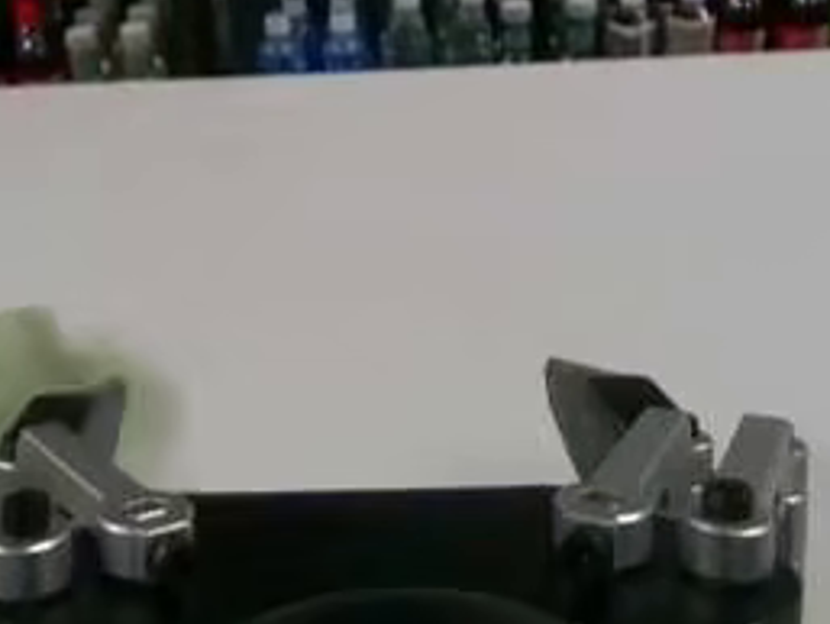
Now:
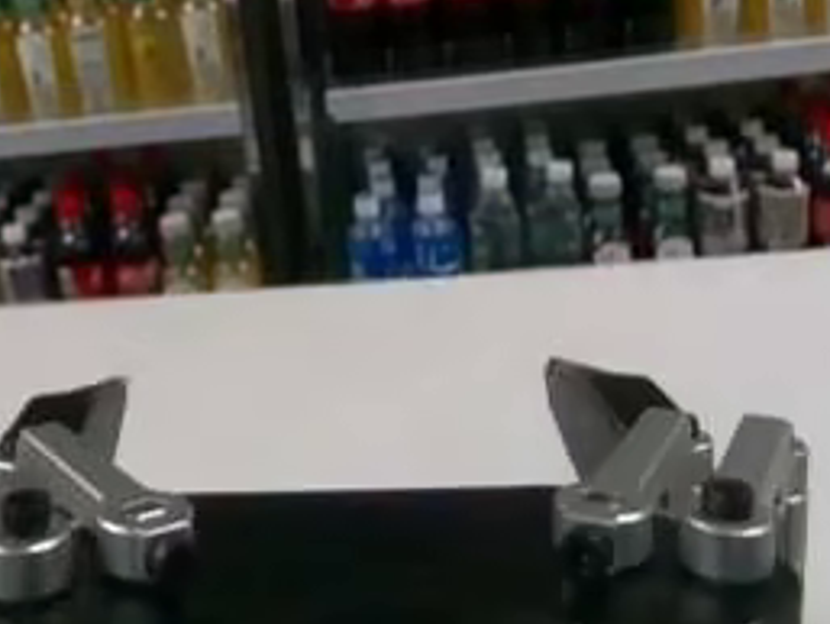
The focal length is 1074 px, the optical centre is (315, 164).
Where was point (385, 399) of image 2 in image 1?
[276, 185]
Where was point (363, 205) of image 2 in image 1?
[274, 23]
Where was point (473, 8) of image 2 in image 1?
out of view
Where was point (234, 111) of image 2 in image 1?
out of view
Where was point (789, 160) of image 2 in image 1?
out of view
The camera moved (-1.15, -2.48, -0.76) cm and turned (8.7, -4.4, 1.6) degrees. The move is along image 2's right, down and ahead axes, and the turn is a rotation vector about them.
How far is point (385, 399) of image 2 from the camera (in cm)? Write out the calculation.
Same point in image 1: (276, 185)
Lens distortion: small
Without the rotation = (276, 185) rotated by (-8.7, 4.4, -1.6) degrees = (362, 350)
Shift in y = 350 - 399 = -49 px
Pixels from centre = 350 - 164 = 186 px
Depth = (focal length × move down - pixels from centre × move ahead) / shift = (1074 × (-2.48) - 186 × (-0.76)) / (-49) = (-2663.52 - (-141.36)) / (-49) = -2522.16 / (-49) = 51.5 cm
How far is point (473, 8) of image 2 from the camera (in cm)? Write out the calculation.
Same point in image 1: out of view, so can't triangulate
Depth ≈ 135.2 cm
